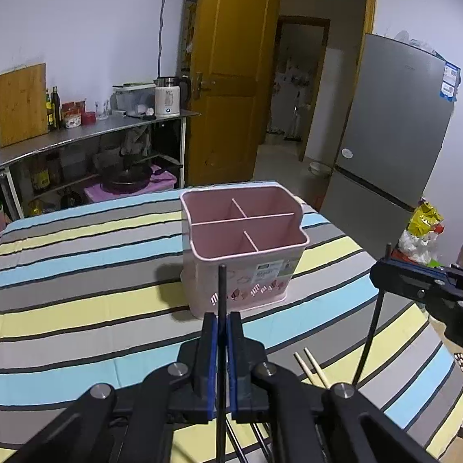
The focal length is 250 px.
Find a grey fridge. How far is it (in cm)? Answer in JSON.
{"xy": [398, 117], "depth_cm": 78.4}
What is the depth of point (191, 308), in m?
0.334
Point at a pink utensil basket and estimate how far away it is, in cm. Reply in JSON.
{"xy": [249, 229], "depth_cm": 30.8}
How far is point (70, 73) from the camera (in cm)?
97.0
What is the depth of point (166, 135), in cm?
154.2
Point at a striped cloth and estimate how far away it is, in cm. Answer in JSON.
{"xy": [80, 302], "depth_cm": 31.3}
